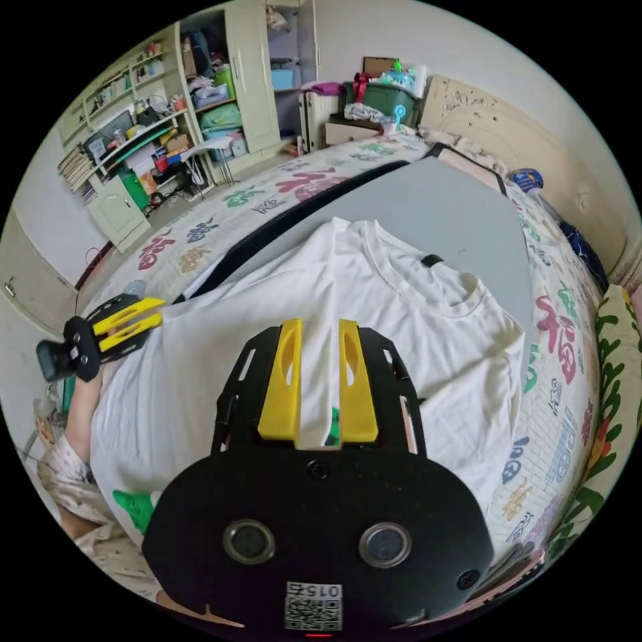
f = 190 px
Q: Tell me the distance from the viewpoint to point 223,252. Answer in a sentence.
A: Point 223,252 is at a depth of 0.356 metres.
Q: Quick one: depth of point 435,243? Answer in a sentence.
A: Along the camera's viewing axis, point 435,243 is 0.346 metres out.
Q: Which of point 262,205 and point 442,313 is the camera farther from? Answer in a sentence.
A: When point 262,205 and point 442,313 are compared by camera distance, the farther is point 262,205.
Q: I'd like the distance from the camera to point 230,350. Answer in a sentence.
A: Point 230,350 is at a depth of 0.251 metres.
